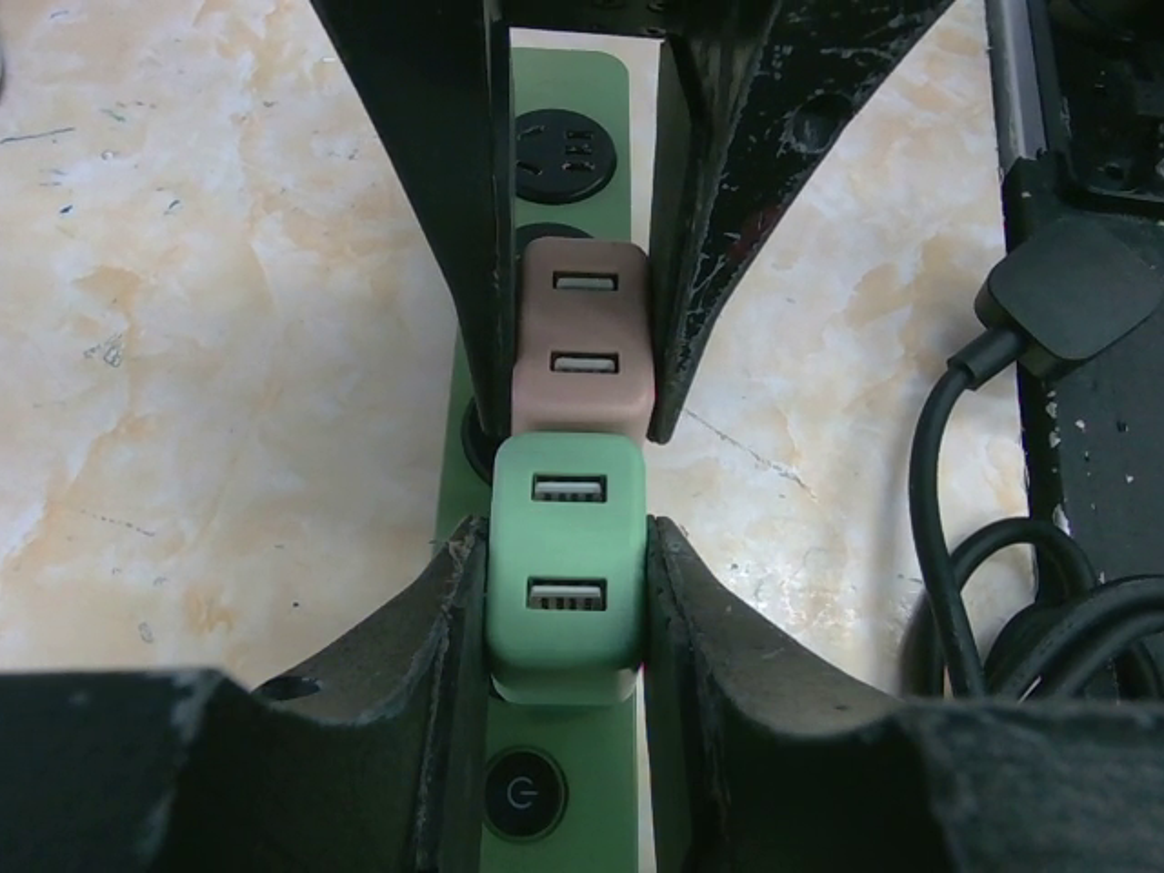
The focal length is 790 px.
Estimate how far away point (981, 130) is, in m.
0.283
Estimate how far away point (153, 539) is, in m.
0.204
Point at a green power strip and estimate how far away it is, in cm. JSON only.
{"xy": [573, 82], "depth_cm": 24.3}
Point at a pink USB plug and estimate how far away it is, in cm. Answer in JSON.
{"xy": [579, 337], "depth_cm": 14.3}
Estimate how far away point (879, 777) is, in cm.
4.0
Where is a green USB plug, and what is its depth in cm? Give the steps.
Location: (568, 570)
Edge pixels: (562, 706), (570, 434)
Size in pixels = √((570 - 562)² + (706 - 434)²) = 272 px
True size ≈ 4.5 cm
Depth = focal length × true size / size in pixels = 790 × 4.5 / 272 = 13.1 cm
